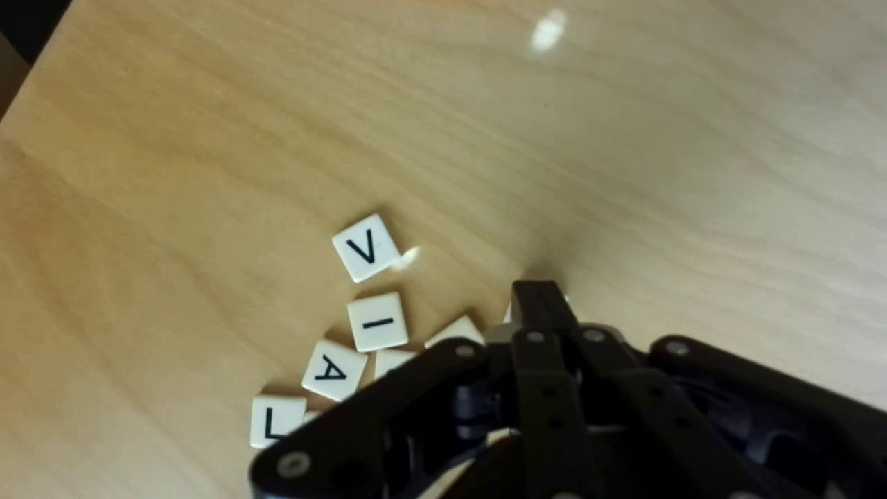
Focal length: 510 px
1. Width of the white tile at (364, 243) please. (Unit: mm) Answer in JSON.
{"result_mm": 19}
